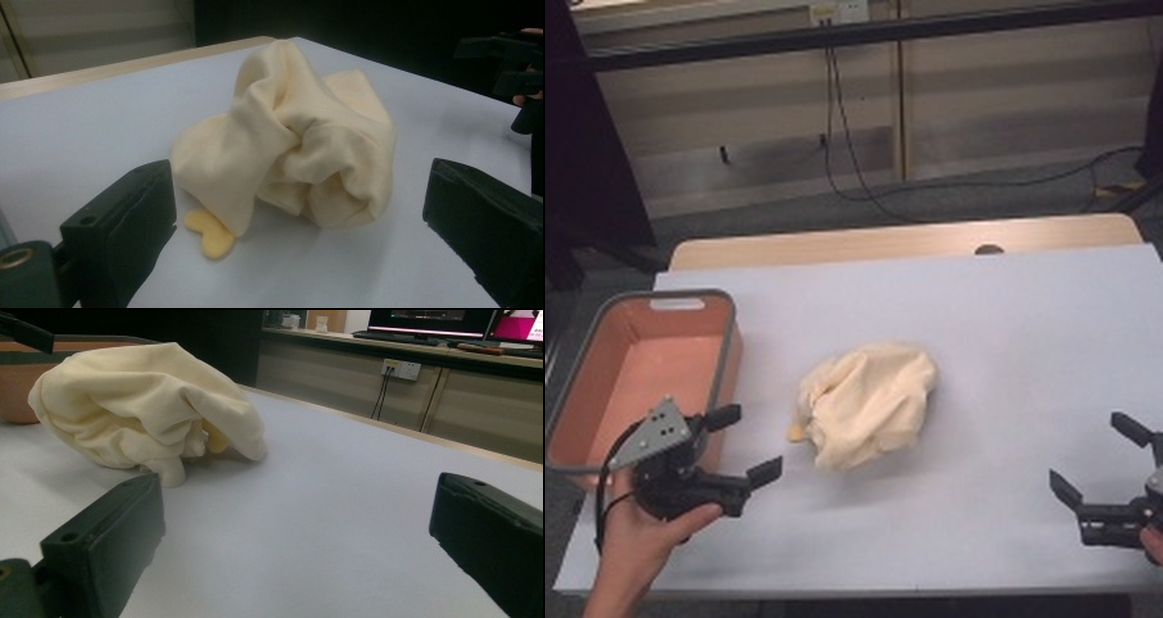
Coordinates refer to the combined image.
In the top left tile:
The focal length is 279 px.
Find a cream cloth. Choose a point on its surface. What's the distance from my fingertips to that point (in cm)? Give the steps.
Where the fingertips would meet: pixel (295, 172), depth ≈ 11.4 cm
Cream cloth: pixel (289, 137), depth ≈ 16.1 cm
Ahead = object depth − fingertip depth = 16.1 − 11.4 = 4.7 cm
Right of the fingertips ≈ 0.0 cm
Down from the fingertips ≈ -1.7 cm
Straight-line distance = √(ahead² + right² + down²) = √(4.7² + 0.0² + (-1.7)²) = 5.0 cm
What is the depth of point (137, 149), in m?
0.272
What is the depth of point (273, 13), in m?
1.325
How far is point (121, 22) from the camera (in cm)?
138.8
